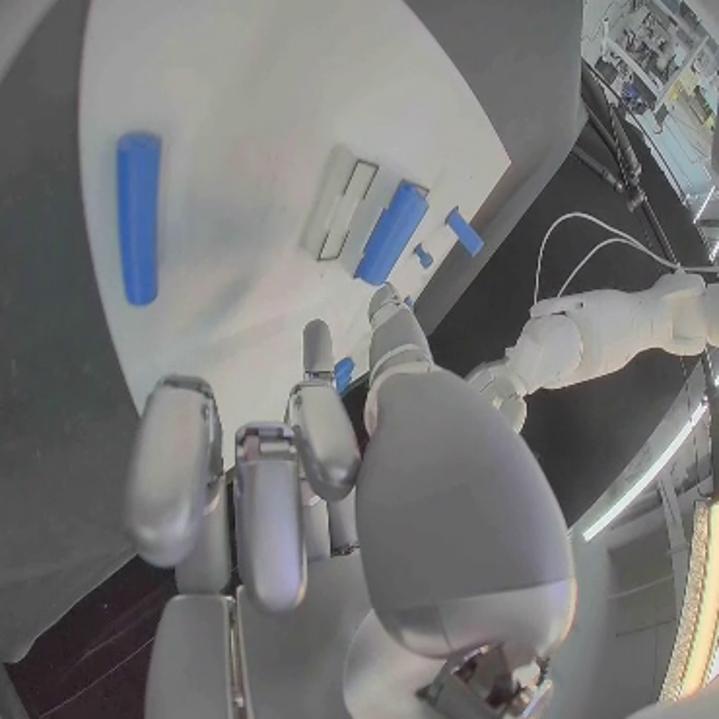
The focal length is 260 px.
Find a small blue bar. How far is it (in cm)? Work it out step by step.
Position in the image: (395, 228)
Edges: (363, 281), (417, 190)
Apparent size = sqrt((417 - 363)^2 + (281 - 190)^2) = 106 px
Physical size: about 6.2 cm
Depth = focal length * physical size / apparent size = 260 * 6.2 / 106 = 15.2 cm
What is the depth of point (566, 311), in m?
0.330
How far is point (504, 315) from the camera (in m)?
0.721
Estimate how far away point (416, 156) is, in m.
0.153
